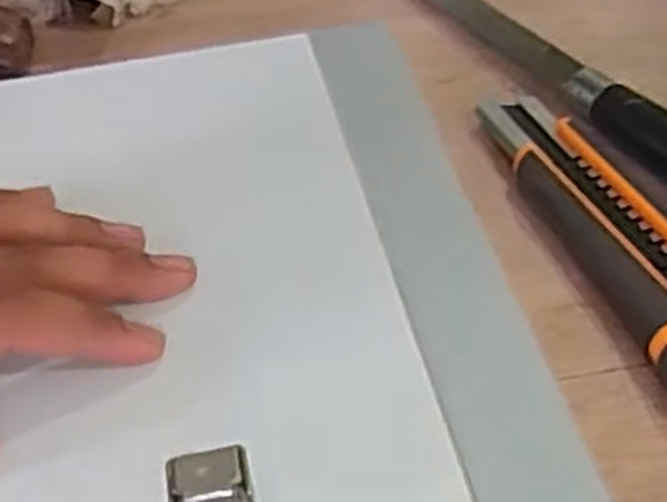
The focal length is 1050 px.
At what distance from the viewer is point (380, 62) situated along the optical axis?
459 millimetres

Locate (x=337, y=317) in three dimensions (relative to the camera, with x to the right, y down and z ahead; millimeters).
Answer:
(1, 21, 336)

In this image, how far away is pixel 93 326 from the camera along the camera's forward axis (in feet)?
1.027

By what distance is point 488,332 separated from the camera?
336 mm

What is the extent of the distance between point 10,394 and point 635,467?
0.190 m

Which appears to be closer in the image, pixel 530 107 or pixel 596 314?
pixel 596 314

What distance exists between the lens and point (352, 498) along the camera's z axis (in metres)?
0.287

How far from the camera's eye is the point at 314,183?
38.1 centimetres

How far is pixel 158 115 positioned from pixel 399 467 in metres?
0.198

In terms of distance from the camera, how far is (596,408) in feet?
1.070

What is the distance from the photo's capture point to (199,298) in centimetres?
34.8

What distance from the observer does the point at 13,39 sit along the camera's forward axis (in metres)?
0.500

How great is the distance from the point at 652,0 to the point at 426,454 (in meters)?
0.316

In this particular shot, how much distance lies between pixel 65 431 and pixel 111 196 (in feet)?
0.349

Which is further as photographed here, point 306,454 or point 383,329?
point 383,329

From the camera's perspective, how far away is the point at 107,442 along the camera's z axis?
1.003 ft

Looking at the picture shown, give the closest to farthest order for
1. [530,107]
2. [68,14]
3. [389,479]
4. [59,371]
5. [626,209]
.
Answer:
[389,479]
[59,371]
[626,209]
[530,107]
[68,14]

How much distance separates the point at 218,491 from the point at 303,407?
0.108 metres

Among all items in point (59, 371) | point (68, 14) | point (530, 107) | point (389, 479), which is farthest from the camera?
point (68, 14)

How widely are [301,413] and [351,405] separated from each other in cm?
1.5

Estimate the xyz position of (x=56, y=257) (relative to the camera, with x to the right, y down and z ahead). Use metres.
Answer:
(-0.087, 0.002, 0.333)

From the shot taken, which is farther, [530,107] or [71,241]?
[530,107]

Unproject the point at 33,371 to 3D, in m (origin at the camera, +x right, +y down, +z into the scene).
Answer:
(-0.093, 0.037, 0.327)
